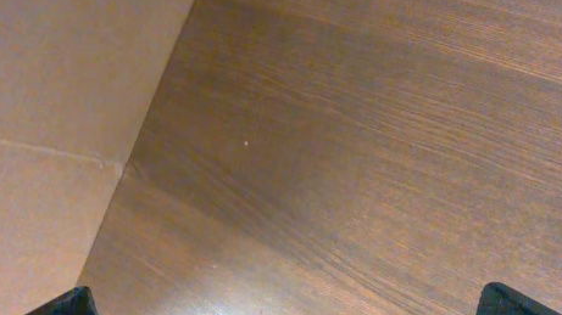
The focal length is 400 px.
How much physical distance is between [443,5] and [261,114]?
0.802 feet

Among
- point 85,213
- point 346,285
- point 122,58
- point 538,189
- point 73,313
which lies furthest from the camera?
point 85,213

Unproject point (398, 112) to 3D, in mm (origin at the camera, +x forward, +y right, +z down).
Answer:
(437, 130, -50)

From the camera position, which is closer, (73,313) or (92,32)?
(73,313)

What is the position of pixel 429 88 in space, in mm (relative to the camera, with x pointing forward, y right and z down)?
(427, 162, -76)

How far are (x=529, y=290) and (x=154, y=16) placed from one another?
20.95 inches

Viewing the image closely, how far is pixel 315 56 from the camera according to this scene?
1.602ft

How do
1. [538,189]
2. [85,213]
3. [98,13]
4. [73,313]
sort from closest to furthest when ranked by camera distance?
1. [73,313]
2. [538,189]
3. [98,13]
4. [85,213]

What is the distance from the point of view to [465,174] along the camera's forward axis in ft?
1.31

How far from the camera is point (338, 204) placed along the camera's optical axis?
1.461 feet

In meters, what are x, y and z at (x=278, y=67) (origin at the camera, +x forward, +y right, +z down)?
(0.505, -0.003, -0.114)

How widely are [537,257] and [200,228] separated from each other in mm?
376

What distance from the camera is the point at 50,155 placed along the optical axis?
0.47 m

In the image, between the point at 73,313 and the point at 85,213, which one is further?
the point at 85,213

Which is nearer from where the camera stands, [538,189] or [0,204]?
[538,189]

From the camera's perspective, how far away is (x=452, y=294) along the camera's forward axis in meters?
0.38

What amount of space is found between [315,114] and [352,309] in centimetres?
22.5

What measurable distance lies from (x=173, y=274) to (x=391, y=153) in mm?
317

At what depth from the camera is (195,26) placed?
0.57 metres

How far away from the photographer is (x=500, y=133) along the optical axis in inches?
15.43

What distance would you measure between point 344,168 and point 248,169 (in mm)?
123

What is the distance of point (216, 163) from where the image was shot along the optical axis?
20.36 inches

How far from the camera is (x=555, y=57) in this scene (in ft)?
1.26
